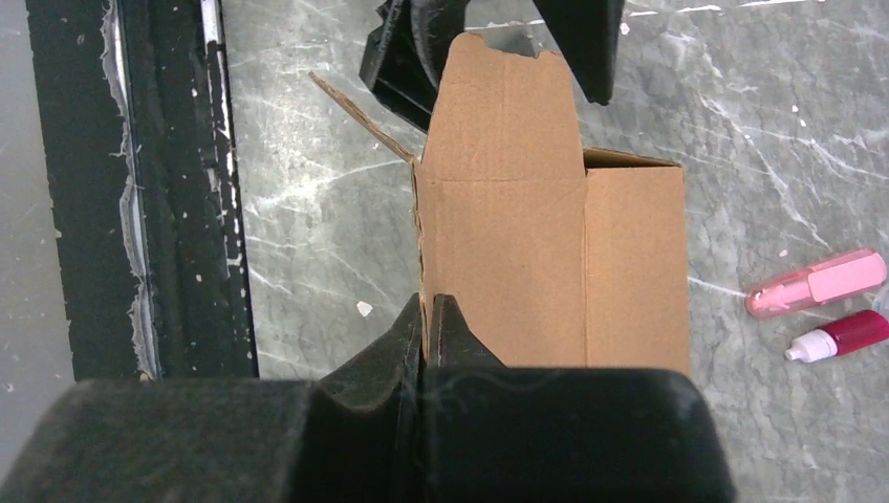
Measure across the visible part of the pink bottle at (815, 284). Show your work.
Real size ≈ 2.5 cm
Edge pixels: (809, 266), (822, 304)
Size in pixels = sqrt((822 - 809)^2 + (304 - 266)^2) = 40 px
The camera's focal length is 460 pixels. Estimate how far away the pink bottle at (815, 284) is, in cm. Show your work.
Distance from the camera = focal length * real size / size in pixels = 460 * 2.5 / 40 = 28.8 cm
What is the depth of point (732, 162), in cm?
29.1
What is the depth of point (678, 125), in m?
0.290
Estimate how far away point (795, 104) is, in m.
0.290
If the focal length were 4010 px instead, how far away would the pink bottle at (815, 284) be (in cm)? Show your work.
Distance from the camera = focal length * real size / size in pixels = 4010 * 2.5 / 40 = 250.6 cm
